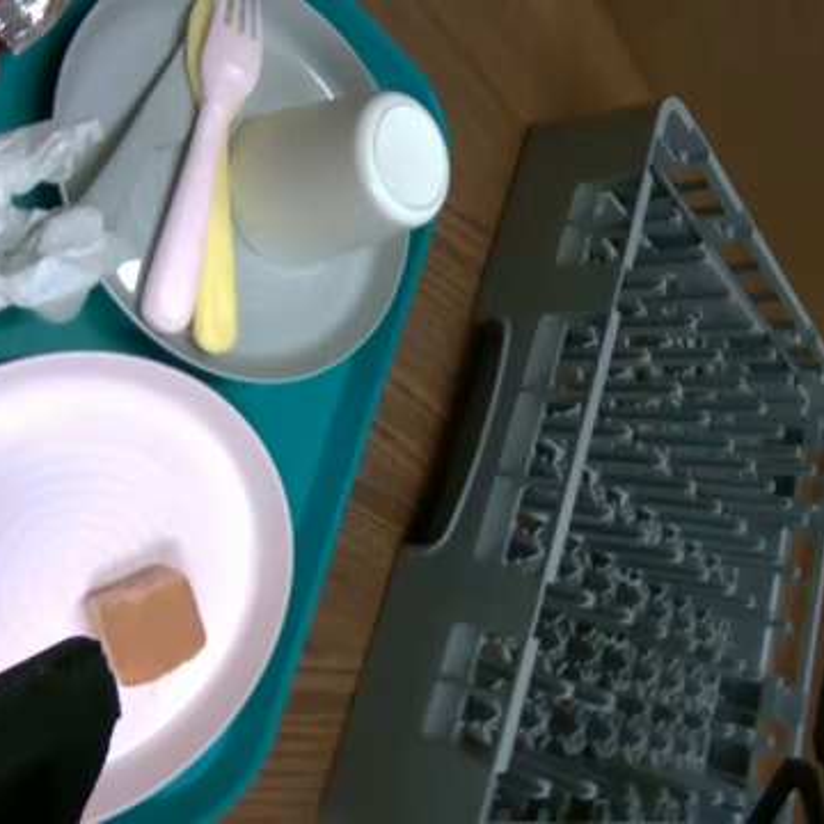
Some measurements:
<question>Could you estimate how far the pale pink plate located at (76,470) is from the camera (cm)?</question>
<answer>approx. 30.2cm</answer>
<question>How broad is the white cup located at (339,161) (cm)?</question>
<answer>approx. 6.1cm</answer>
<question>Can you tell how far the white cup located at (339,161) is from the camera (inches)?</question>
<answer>approx. 12.0in</answer>
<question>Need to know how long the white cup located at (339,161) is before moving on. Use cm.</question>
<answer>approx. 10.1cm</answer>
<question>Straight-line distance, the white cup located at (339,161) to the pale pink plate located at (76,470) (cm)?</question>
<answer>approx. 16.6cm</answer>
